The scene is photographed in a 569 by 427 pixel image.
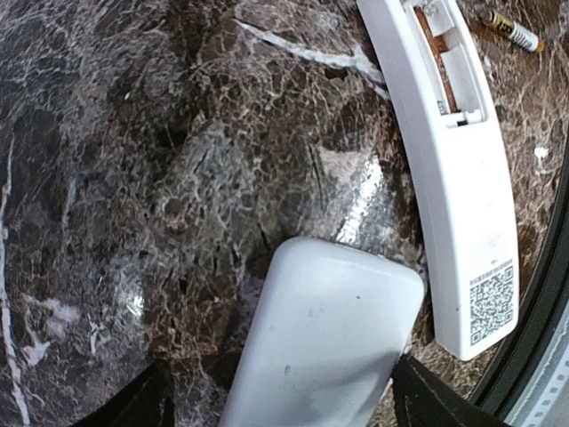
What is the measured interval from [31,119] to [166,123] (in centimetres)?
5.7

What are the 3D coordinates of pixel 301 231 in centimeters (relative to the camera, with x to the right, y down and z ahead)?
(0.8, 0.6, 10.2)

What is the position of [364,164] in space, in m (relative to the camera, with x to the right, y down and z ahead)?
(0.031, -0.018, 0.103)

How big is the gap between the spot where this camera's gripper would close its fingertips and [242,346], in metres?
0.019

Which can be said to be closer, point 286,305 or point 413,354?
point 286,305

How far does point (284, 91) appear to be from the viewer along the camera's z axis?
0.321 feet

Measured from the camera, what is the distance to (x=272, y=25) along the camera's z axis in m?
0.095

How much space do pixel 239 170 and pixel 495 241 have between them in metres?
0.094

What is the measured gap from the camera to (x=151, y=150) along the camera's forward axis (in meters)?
0.093

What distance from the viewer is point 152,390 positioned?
75mm

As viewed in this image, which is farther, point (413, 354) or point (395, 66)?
point (413, 354)

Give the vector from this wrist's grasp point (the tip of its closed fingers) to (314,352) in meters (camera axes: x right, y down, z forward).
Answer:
(0.009, -0.012, -0.007)

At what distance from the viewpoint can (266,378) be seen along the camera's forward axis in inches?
3.34

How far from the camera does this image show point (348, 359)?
0.087m

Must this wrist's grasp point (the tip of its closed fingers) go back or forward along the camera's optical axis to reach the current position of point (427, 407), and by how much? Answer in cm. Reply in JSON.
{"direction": "back", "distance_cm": 2.7}

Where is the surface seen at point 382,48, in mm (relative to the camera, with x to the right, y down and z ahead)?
(38, -59, 93)

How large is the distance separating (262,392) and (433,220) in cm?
8.0

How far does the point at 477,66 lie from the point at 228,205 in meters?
0.103

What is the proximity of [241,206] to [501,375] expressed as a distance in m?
0.170

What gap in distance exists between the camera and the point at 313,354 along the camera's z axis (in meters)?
0.085

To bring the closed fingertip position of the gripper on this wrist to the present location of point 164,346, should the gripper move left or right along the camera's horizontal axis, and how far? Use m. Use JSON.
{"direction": "left", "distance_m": 0.043}

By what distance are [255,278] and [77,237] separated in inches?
2.55

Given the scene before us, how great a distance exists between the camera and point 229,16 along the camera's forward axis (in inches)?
3.67

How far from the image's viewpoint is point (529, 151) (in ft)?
0.379
